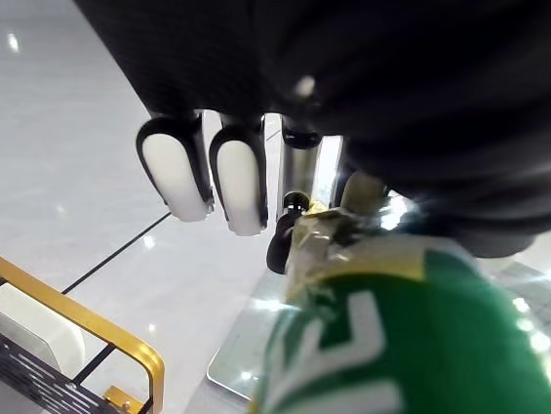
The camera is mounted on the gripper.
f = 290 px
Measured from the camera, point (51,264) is forty centimetres away.
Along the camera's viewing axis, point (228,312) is forty centimetres out.
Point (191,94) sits eight centimetres from the camera.
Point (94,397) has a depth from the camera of twenty centimetres.
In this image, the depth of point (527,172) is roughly six centimetres.
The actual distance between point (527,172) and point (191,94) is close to eight centimetres.
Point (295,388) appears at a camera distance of six centimetres.
